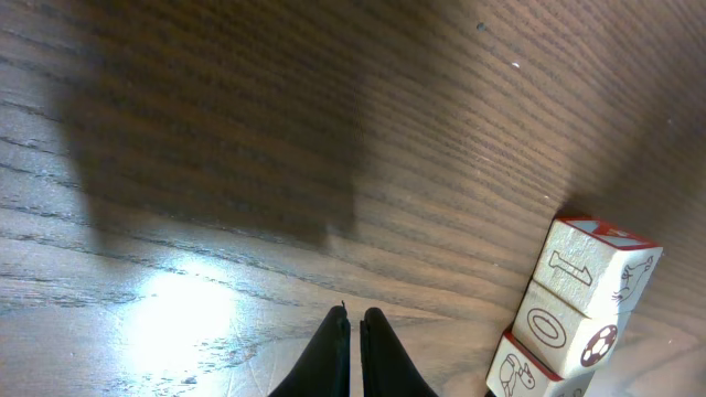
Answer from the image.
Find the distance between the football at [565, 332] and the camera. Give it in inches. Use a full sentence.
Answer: The estimated depth of the football at [565, 332] from the camera is 5.7 in.
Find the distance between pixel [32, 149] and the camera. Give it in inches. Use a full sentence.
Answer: The estimated depth of pixel [32, 149] from the camera is 2.9 in.
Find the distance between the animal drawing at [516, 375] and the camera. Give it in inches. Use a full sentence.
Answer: The estimated depth of the animal drawing at [516, 375] from the camera is 6.5 in.
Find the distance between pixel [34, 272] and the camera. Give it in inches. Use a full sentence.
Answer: The estimated depth of pixel [34, 272] from the camera is 3.3 in.
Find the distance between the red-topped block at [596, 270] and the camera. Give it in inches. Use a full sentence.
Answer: The estimated depth of the red-topped block at [596, 270] from the camera is 5.3 in.
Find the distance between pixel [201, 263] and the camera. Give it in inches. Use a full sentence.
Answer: The estimated depth of pixel [201, 263] from the camera is 3.9 in.
